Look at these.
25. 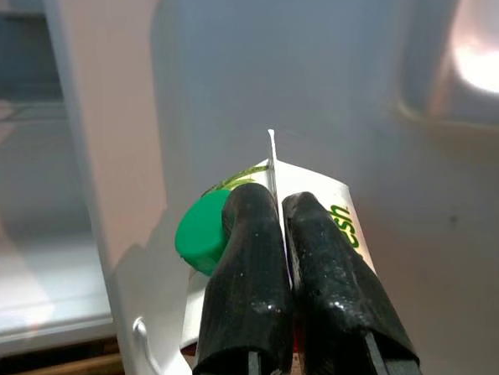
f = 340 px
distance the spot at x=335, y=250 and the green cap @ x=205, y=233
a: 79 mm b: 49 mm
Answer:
b
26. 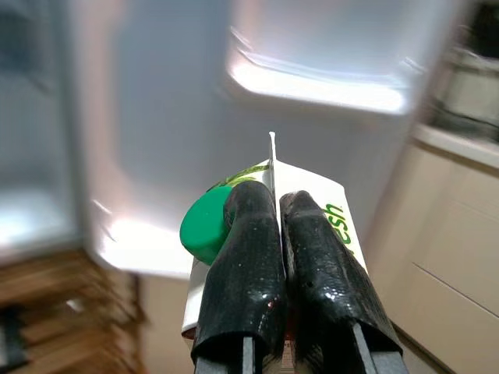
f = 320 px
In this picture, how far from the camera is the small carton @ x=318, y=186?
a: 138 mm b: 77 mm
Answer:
a
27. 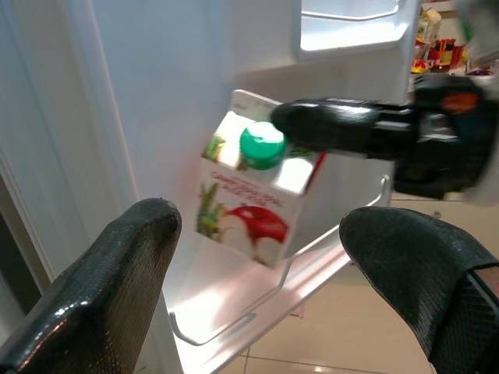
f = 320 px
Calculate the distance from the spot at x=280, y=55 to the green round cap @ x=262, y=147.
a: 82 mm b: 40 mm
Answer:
a
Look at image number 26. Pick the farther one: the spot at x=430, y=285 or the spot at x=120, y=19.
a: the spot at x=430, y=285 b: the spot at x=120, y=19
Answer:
a
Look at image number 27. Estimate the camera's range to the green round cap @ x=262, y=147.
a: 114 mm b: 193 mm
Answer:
b
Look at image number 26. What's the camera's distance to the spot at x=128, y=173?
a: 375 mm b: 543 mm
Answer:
a
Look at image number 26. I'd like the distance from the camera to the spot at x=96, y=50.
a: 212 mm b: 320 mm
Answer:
b
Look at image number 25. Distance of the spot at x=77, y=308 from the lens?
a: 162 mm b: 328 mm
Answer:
b
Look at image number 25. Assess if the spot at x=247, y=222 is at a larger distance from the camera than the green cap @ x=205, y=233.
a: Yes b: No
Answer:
b
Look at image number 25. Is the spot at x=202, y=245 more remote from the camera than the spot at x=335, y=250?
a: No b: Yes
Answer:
b
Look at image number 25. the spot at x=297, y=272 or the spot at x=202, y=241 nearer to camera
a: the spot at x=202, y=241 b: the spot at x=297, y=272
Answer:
b
